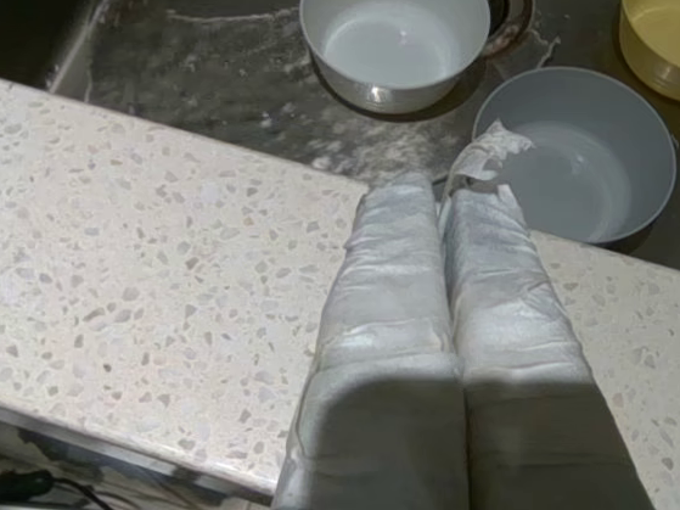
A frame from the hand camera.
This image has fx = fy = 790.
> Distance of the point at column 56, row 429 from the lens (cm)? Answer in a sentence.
The point at column 56, row 429 is at a depth of 22.2 centimetres.
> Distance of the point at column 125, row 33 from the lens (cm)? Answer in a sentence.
The point at column 125, row 33 is at a depth of 53.7 centimetres.
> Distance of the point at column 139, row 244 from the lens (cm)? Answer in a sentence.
The point at column 139, row 244 is at a depth of 23.8 centimetres.
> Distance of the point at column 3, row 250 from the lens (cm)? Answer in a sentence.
The point at column 3, row 250 is at a depth of 23.9 centimetres.
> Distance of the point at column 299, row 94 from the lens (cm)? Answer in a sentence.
The point at column 299, row 94 is at a depth of 51.7 centimetres.
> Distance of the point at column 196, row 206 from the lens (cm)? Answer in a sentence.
The point at column 196, row 206 is at a depth of 24.3 centimetres.
